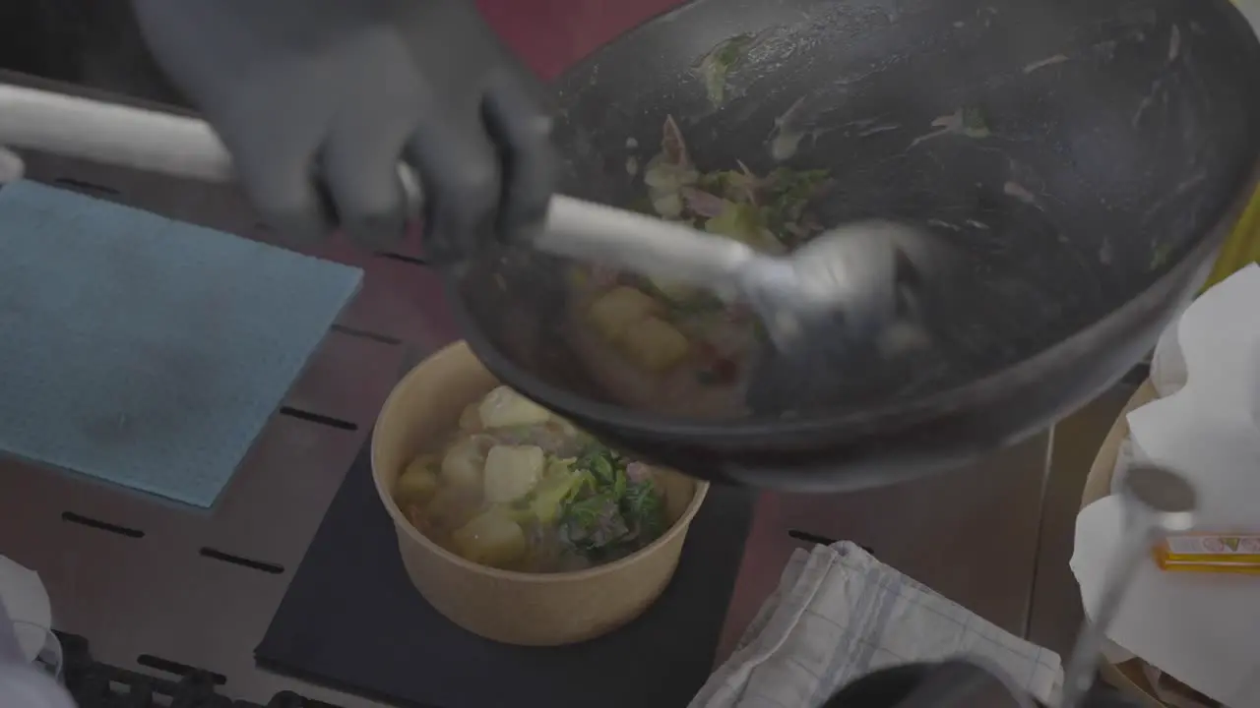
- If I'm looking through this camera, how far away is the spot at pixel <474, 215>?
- 0.672 metres
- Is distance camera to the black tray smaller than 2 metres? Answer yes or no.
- yes
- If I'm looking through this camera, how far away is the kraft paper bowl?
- 0.848 metres
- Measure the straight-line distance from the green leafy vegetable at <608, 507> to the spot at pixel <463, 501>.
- 0.067 metres
